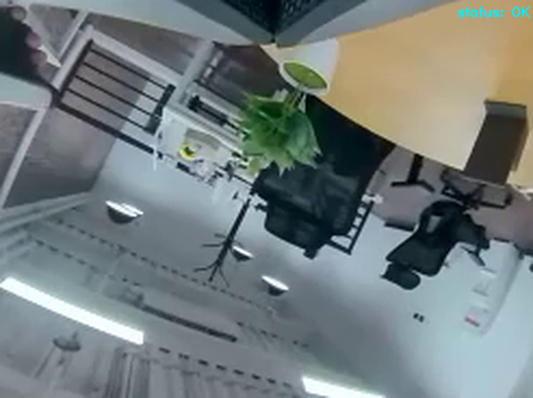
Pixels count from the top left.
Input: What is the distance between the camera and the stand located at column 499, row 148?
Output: 52.5 cm
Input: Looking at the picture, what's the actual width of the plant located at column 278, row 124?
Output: 13.4 cm
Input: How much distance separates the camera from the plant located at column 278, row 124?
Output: 58.7 cm
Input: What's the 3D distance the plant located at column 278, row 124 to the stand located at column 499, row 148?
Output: 41.3 cm
